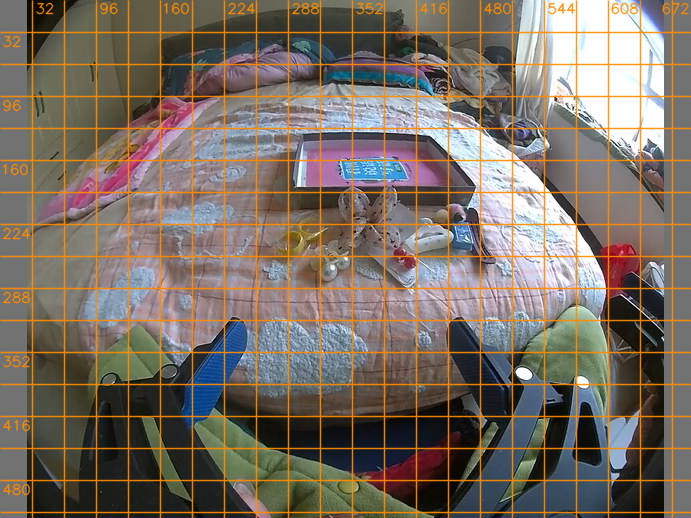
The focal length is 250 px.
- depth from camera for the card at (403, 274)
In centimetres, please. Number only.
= 29.5
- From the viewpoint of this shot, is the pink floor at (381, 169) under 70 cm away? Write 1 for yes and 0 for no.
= 1
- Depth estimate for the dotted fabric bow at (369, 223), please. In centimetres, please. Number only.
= 32.8
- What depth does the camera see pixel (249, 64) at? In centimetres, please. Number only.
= 98.6
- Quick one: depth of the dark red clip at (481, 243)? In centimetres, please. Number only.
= 33.3
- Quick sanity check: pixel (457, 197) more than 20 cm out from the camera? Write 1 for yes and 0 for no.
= 1
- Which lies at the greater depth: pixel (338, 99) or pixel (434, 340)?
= pixel (338, 99)
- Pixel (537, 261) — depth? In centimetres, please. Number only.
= 32.2
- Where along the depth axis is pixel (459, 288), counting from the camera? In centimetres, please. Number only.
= 29.2
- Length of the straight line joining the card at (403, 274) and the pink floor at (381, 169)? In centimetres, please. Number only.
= 24.2
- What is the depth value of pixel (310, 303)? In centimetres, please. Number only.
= 27.3
